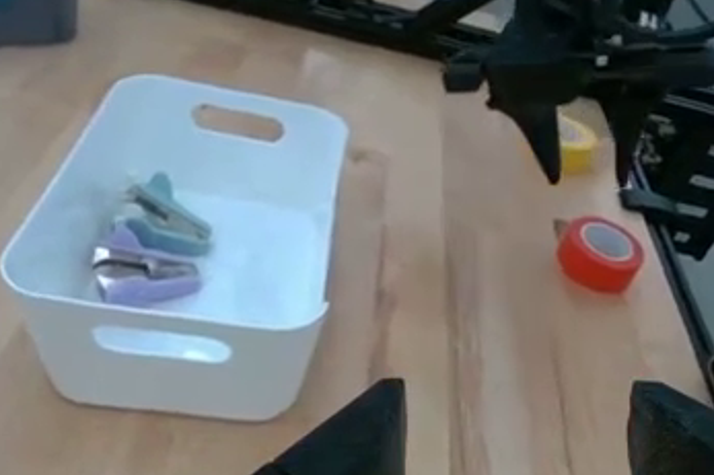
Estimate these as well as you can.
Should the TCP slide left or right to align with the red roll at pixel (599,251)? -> right
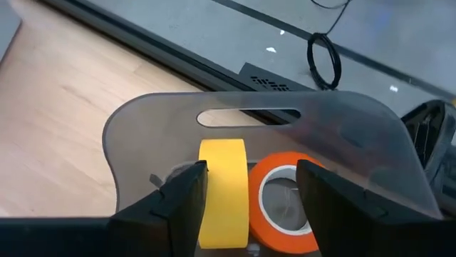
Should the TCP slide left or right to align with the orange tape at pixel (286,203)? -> right
